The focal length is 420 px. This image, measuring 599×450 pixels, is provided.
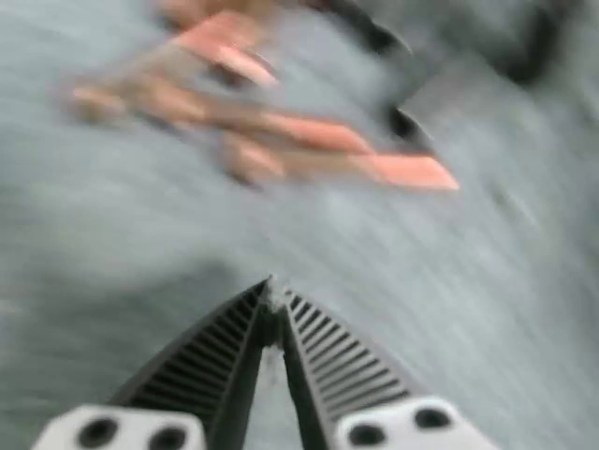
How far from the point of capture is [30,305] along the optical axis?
153 millimetres

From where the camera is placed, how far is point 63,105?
16.5 centimetres

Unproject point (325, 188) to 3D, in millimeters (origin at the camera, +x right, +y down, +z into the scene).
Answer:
(9, -14, 154)

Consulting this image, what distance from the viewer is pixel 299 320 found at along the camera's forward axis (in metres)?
0.111

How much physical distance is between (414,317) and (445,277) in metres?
0.017

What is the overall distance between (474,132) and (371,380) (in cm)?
10.6

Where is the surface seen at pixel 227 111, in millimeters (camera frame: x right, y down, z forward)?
(-26, -42, 155)

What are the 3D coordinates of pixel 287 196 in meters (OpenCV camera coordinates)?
(-0.004, -0.011, 0.154)

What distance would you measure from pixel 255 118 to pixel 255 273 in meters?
0.056

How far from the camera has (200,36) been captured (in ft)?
0.539

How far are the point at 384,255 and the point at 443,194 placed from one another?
31mm

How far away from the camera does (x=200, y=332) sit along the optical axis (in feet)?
0.341

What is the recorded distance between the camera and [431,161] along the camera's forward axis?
0.482 ft

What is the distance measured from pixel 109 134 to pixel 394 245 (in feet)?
0.376

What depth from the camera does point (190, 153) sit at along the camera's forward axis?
15.9 centimetres

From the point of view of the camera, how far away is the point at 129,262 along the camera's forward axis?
0.154 metres

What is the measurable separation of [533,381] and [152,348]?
12.9 centimetres

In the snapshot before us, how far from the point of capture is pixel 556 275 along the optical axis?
5.66 inches

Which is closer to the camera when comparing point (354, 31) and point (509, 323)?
point (509, 323)
